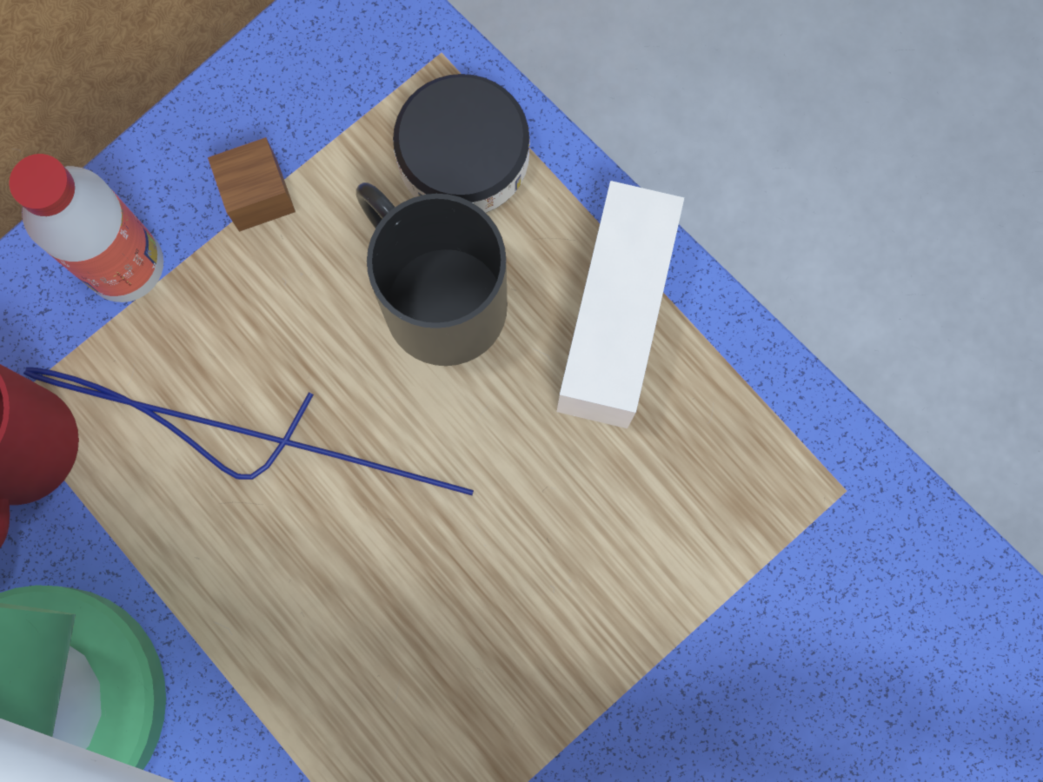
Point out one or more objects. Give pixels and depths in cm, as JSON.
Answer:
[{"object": "block", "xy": [620, 305], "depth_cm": 77.2}, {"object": "mug", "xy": [436, 275], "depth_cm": 83.1}]

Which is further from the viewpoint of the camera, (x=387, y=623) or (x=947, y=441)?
(x=947, y=441)

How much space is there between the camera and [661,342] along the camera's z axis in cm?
82.8

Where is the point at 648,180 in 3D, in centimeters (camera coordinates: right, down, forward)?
(14.7, -24.3, 151.9)

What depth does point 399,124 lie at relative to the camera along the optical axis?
2.683 feet

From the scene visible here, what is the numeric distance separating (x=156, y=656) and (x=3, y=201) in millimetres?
506

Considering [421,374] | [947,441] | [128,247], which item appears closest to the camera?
[128,247]

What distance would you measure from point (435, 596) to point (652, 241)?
0.250 metres

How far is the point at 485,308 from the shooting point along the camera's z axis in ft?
2.384

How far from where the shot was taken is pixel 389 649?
792mm

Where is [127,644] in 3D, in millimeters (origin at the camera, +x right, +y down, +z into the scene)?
(-227, 146, 758)

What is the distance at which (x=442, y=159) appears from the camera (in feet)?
2.667

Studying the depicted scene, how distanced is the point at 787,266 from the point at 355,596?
2.797ft

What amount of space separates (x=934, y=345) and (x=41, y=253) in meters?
1.006

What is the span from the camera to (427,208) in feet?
2.469

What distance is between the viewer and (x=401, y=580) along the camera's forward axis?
800 mm

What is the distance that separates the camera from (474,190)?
809 mm

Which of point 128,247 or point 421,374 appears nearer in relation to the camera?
point 128,247
